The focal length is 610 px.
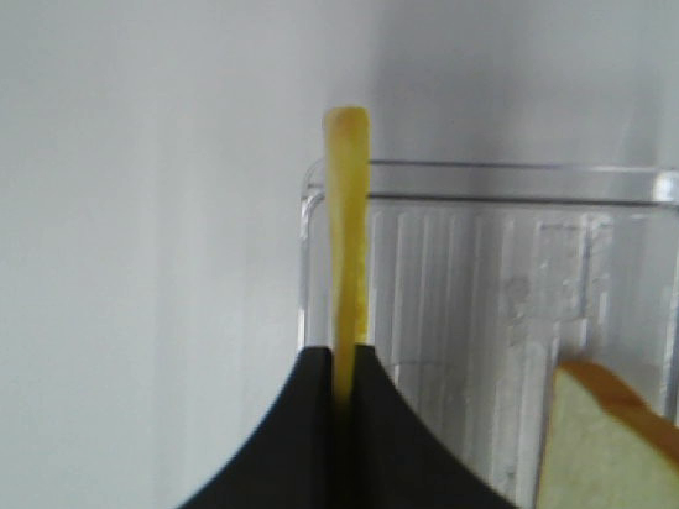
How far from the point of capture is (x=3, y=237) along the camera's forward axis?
0.260 m

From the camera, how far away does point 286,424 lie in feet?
0.289

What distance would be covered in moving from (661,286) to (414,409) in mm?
117

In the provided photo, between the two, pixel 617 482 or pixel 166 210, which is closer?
pixel 617 482

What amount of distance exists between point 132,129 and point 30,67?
0.048 m

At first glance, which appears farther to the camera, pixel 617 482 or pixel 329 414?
pixel 617 482

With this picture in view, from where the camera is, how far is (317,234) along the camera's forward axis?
26.0 cm

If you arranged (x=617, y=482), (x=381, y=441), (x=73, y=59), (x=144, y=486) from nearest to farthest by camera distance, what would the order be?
(x=381, y=441)
(x=617, y=482)
(x=73, y=59)
(x=144, y=486)

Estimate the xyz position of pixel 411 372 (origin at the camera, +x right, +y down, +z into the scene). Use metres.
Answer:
(0.031, 0.051, 0.269)

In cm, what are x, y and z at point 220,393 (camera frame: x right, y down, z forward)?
(-5.2, 6.1, 27.0)

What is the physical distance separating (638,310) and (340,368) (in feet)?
0.668

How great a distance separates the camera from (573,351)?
10.48 inches

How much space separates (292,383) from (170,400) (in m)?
0.187

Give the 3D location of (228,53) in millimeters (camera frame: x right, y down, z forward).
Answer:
(-46, -83, 249)

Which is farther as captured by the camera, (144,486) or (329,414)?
(144,486)

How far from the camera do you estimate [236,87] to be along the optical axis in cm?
25.1

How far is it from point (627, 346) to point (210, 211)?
18.7cm

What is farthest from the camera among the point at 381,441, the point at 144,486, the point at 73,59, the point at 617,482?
the point at 144,486

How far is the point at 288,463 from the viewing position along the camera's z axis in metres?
0.078

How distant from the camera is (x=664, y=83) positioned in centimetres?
25.0

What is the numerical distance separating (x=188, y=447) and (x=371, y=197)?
0.136m

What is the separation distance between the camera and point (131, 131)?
254 millimetres

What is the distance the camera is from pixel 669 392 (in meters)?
0.270
